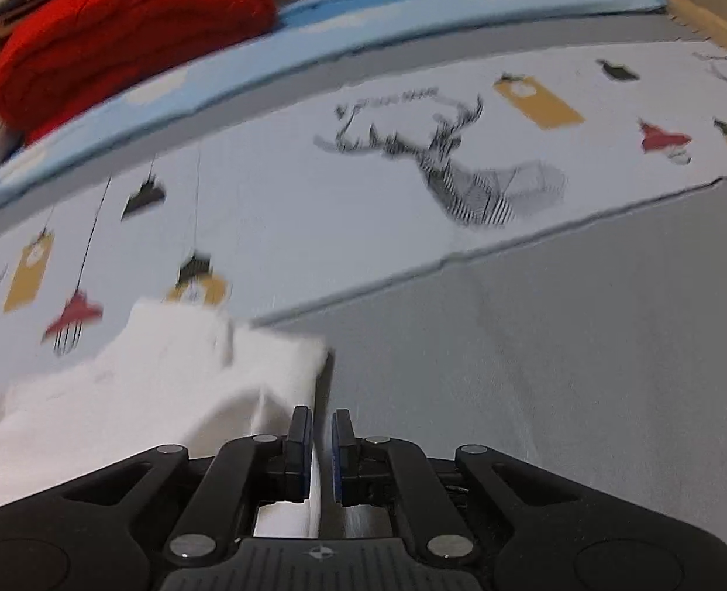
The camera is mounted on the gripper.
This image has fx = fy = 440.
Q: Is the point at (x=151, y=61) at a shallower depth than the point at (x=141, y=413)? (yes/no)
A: No.
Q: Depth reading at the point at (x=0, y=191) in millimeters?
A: 550 millimeters.
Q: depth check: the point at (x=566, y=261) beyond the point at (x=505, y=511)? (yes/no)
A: Yes.
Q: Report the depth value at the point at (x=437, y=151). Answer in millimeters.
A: 391 millimeters.
